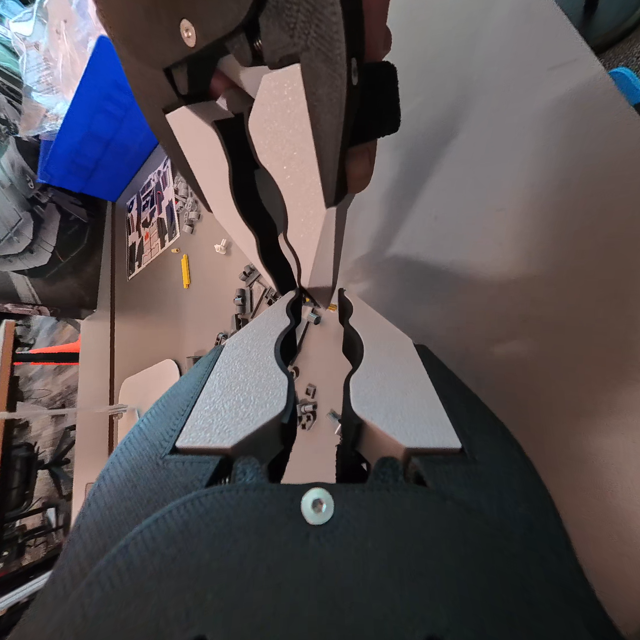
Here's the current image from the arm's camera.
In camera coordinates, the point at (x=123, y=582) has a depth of four centimetres.
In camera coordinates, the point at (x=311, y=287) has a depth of thirteen centimetres.
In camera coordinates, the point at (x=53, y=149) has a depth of thirty-nine centimetres.
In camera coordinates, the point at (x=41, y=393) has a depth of three hundred fifty-four centimetres.
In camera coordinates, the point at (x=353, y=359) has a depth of eleven centimetres.
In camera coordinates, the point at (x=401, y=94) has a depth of nineteen centimetres.
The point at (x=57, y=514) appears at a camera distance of two hundred seventy centimetres.
